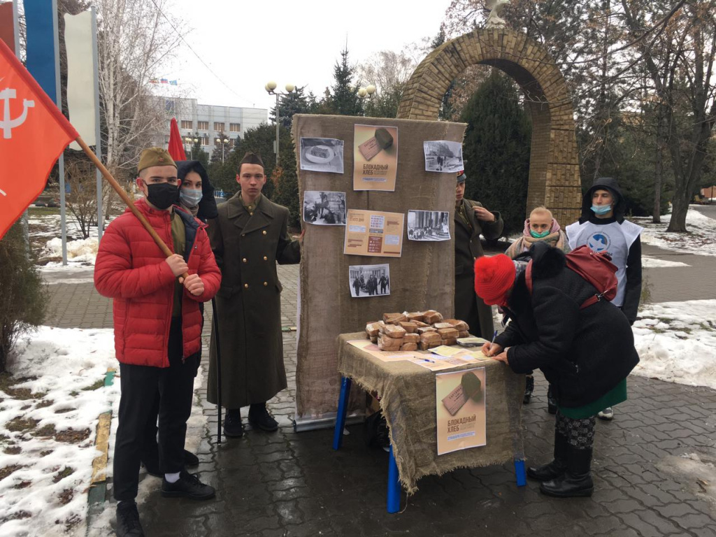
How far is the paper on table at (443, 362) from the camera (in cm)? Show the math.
Edge pixels: (410, 359), (464, 365)
Physical span ~ 31.8 cm
Apparent span = sqrt((464 - 410)**2 + (365 - 359)**2) = 54 px
Focal length ~ 500 px
Depth = focal length * physical span / apparent span = 500 * 31.8 / 54 = 294.4 cm
